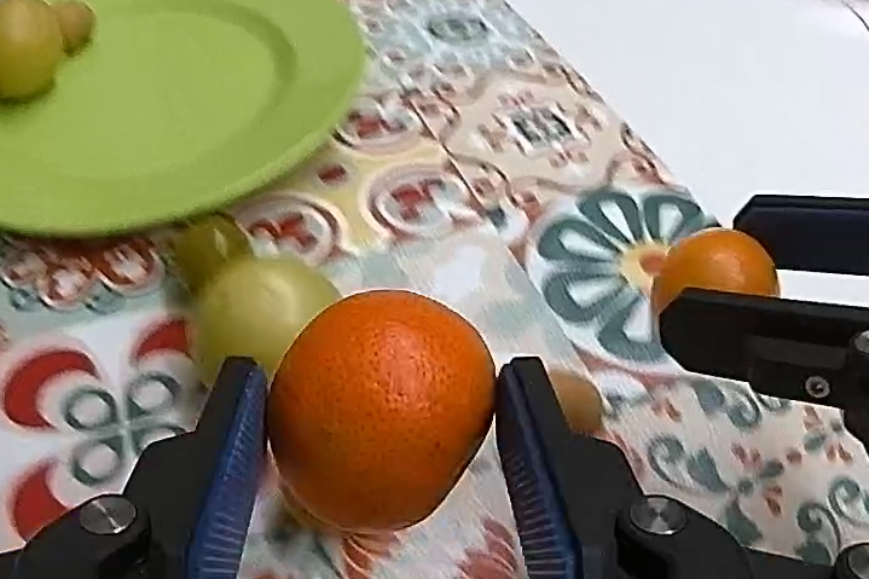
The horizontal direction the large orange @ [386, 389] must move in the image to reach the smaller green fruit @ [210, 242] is left.
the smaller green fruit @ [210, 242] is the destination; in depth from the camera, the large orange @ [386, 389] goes farther
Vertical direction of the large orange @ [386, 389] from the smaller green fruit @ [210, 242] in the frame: down
